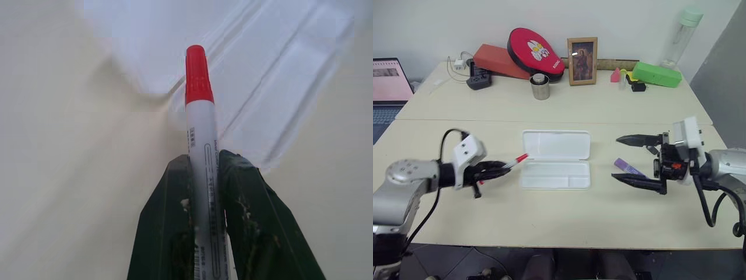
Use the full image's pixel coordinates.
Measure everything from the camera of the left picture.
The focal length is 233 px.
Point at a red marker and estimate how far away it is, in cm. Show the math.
Position in the image: (201, 146)
Edge pixels: (190, 163), (218, 162)
Apparent size = √((218 - 190)² + (163 - 162)²) = 28 px
Real size ≈ 1.1 cm
Distance = focal length × real size / apparent size = 233 × 1.1 / 28 = 9.2 cm
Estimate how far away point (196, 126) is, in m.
0.099
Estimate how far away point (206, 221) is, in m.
0.082
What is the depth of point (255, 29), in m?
0.221
